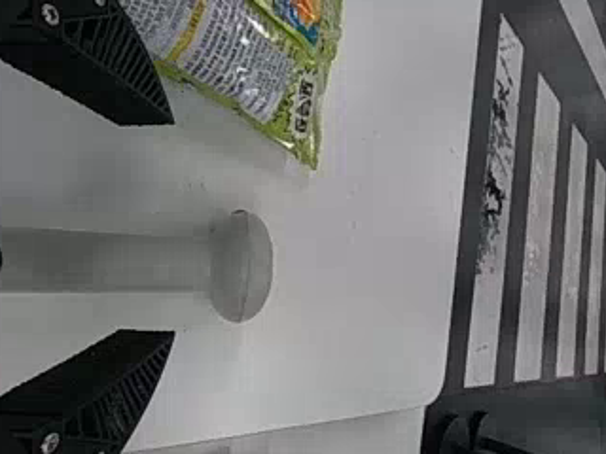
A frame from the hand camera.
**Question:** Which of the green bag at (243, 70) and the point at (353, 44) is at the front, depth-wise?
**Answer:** The green bag at (243, 70)

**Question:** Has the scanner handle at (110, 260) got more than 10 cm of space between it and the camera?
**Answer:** Yep

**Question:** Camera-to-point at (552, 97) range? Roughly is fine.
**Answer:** Roughly 319 cm

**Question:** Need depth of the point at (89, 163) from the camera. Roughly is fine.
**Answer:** Roughly 24 cm

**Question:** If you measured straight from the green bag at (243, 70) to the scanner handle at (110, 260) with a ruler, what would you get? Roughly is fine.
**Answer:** Roughly 14 cm

